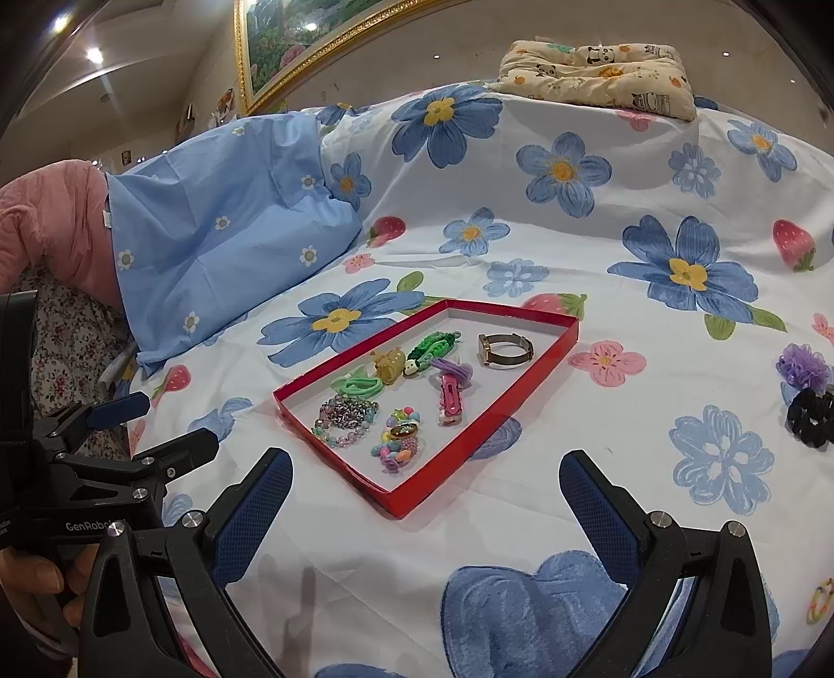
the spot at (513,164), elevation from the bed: 0.210 metres
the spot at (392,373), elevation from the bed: 0.000 metres
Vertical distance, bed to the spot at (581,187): 0.164 metres
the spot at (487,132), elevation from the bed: 0.285 metres
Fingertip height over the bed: 0.081 metres
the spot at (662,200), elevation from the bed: 0.153 metres
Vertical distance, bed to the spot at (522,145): 0.250 metres
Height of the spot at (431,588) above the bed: 0.024 metres
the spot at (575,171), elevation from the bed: 0.195 metres
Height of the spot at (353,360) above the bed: 0.000 metres
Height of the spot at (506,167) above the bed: 0.204 metres
